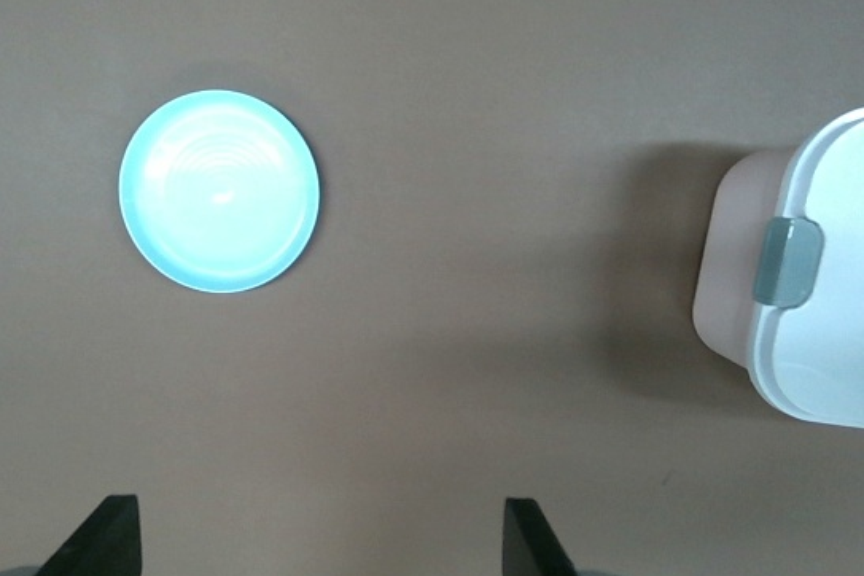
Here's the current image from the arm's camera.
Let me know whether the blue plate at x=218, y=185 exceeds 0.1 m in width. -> Yes
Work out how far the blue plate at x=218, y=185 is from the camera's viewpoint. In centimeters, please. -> 57.6 cm
